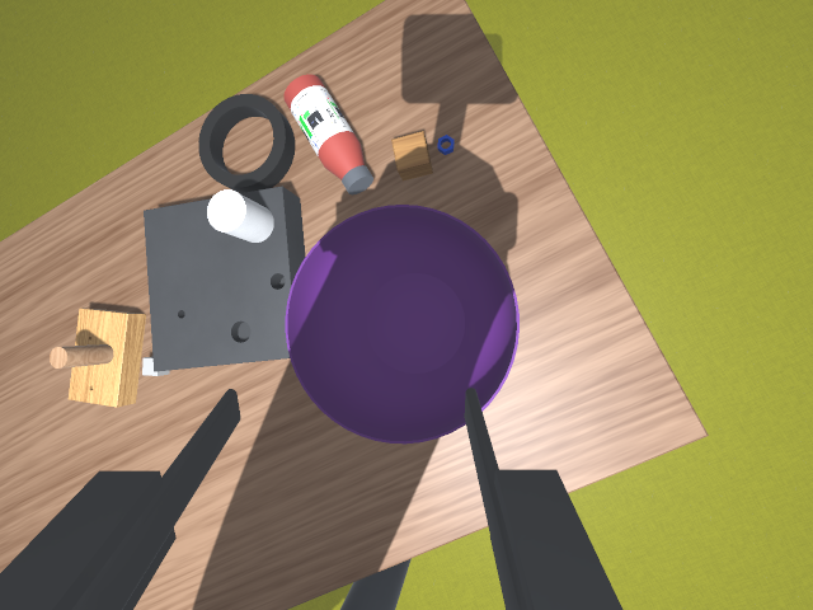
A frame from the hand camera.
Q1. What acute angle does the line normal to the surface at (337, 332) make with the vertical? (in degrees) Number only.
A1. 50

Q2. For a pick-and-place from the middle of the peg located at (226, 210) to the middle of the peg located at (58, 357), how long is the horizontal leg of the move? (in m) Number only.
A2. 0.23

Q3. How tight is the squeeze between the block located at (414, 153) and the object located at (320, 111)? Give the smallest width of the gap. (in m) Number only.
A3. 0.03

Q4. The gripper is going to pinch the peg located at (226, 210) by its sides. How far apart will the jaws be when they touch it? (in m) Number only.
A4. 0.04

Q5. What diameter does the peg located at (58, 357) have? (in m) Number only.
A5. 0.02

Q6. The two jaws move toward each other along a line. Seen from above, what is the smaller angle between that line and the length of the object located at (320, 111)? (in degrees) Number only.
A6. 59

